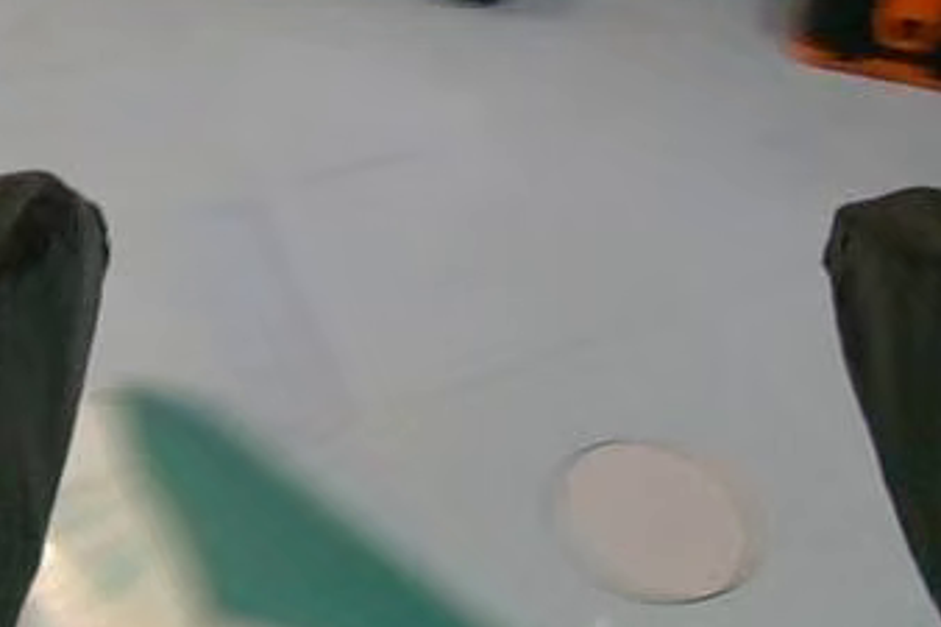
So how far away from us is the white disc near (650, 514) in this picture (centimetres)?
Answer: 27.2cm.
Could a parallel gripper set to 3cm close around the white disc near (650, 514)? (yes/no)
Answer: No.
